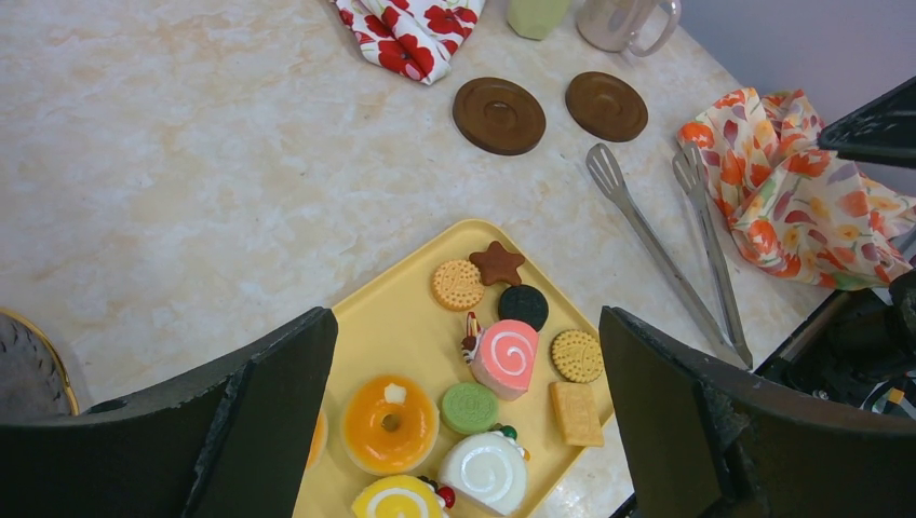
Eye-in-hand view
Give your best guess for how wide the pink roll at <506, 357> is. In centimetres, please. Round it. ~5 cm
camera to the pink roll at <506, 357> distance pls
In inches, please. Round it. ~15 in
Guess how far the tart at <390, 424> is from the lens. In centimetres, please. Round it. ~34 cm
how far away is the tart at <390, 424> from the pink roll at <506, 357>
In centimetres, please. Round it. ~10 cm
